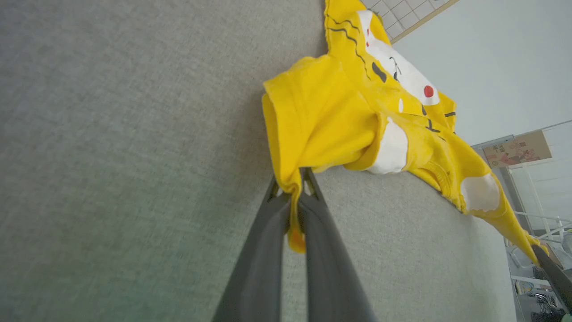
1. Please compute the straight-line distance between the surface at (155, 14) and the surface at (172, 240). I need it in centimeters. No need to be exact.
13 cm
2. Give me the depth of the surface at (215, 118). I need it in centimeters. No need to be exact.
13 cm
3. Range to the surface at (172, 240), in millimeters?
104 mm
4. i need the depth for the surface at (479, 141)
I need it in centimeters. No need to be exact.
138 cm
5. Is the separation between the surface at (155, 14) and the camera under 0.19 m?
yes
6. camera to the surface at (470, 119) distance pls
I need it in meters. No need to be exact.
1.24 m
